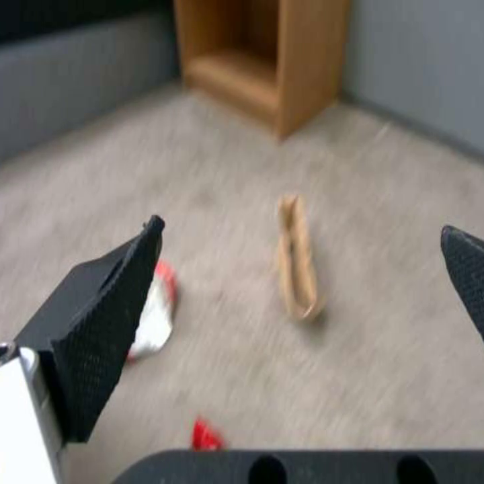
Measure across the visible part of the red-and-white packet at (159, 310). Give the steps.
Actual size ≈ 13.8 cm
Edges: (146, 354), (173, 268)
Apparent size = √((173 − 146)² + (354 − 268)²) = 90 px
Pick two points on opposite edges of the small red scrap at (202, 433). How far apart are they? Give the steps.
Actual size ≈ 3.5 cm
Edges: (191, 433), (220, 433)
Apparent size = 220 − 191 = 29 px
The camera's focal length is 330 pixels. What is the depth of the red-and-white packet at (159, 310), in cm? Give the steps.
Depth = focal length × actual size / apparent size = 330 × 13.8 / 90 = 50.6 cm
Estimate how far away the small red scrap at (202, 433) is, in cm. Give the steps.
Depth = focal length × actual size / apparent size = 330 × 3.5 / 29 = 39.8 cm
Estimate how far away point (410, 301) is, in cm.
54.7
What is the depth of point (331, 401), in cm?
44.1
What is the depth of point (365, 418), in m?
0.43
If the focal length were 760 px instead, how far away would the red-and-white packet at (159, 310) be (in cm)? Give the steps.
Depth = focal length × actual size / apparent size = 760 × 13.8 / 90 = 116.5 cm
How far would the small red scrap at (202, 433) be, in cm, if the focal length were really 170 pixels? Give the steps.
Depth = focal length × actual size / apparent size = 170 × 3.5 / 29 = 20.5 cm
